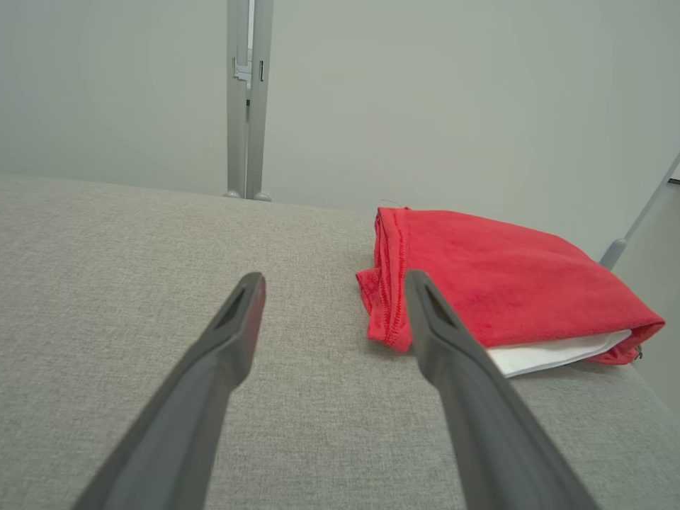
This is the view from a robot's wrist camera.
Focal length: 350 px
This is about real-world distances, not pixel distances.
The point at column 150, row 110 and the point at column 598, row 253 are 43.9 in apart.
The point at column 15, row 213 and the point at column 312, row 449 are 14.2 in apart.
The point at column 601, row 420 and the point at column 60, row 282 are 15.9 in apart.
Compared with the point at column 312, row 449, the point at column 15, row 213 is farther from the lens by 5.0 in.
